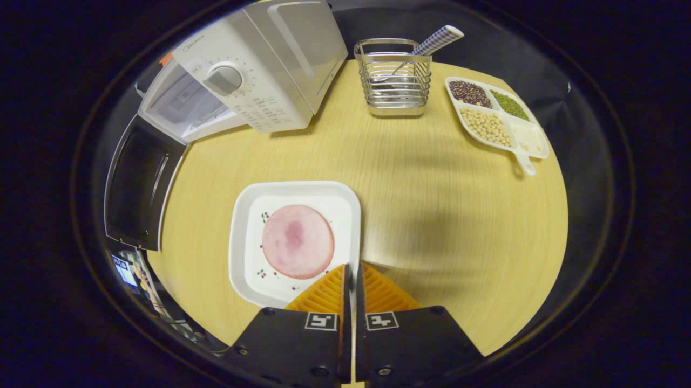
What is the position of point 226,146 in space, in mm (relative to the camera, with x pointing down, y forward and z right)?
(-112, 254, -229)

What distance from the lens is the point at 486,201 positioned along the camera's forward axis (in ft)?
0.46

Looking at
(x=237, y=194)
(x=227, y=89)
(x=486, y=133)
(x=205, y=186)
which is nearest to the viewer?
(x=227, y=89)

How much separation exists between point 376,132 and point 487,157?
0.483 feet

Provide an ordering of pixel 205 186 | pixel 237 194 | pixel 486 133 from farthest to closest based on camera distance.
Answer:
pixel 205 186
pixel 237 194
pixel 486 133

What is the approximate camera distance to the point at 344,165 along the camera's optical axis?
189mm

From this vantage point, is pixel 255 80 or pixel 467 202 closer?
pixel 255 80

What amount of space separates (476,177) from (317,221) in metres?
0.18

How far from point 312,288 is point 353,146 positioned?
0.561 ft

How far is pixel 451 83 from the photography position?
18.0 centimetres

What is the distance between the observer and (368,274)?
0.403 feet

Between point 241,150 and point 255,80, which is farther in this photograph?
point 241,150

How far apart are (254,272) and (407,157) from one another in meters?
0.23

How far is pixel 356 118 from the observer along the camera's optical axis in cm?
20.7

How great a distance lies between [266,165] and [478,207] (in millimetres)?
265

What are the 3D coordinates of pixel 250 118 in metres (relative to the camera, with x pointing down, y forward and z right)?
(-0.113, 0.168, -0.120)

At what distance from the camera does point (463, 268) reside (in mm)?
129

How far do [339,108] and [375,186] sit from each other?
0.488ft

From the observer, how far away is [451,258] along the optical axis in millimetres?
136

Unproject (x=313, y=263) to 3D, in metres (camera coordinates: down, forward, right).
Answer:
(0.071, 0.151, -0.032)

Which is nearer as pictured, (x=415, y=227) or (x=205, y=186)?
(x=415, y=227)

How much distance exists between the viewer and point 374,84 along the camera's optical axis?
15.9cm

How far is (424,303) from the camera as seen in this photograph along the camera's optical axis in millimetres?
128
